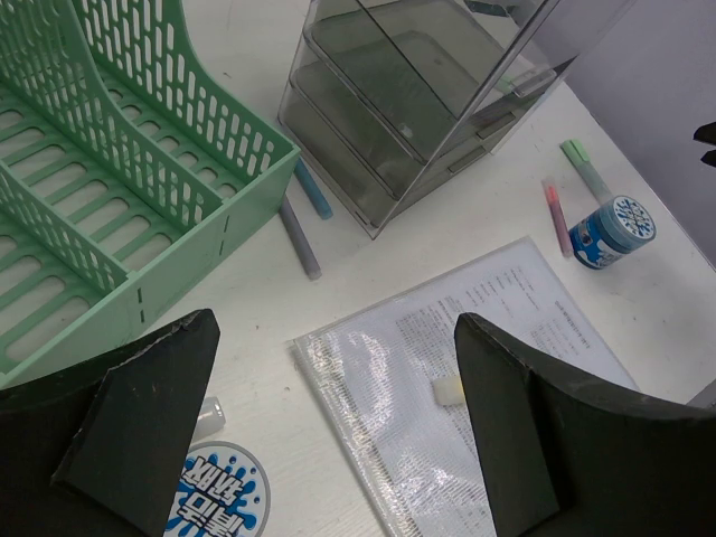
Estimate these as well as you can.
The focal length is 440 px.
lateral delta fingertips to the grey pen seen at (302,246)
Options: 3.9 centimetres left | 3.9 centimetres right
3.9 centimetres left
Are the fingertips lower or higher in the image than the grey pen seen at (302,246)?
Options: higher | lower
lower
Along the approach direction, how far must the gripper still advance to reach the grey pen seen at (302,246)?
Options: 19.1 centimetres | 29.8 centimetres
19.1 centimetres
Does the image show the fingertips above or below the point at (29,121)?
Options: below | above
below
